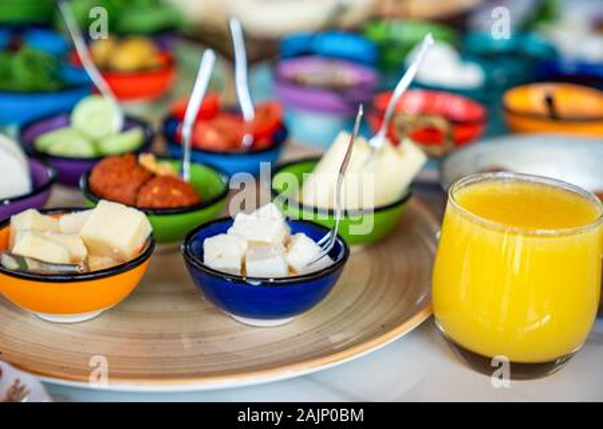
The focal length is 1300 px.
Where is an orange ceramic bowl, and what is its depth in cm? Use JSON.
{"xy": [142, 81], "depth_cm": 100.4}
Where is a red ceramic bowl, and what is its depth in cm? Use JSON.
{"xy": [433, 117], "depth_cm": 90.8}
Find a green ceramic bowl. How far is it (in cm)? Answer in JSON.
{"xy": [186, 215], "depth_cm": 75.2}
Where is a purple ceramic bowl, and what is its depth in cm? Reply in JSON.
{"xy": [67, 162], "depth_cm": 81.7}
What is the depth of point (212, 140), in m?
0.862
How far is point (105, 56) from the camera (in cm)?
103.1
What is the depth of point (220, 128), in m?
0.880
